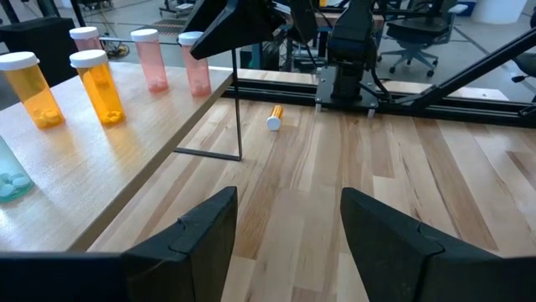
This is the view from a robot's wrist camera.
Q: If x increases rightward in the image, is the image x of the pink medicine bottle @ 196,65 minus the image x of the yellow medicine bottle @ 88,59 positive or negative?
A: positive
Q: For someone opposite the camera, to bring the pink medicine bottle @ 196,65 closer to the yellow medicine bottle @ 88,59, should I say move it to your left or right?
A: right
Q: Someone facing the camera is told to glance toward the cap @ 144,34. With 12 o'clock straight ahead, should they glance nearer 3 o'clock or 9 o'clock?
A: 3 o'clock
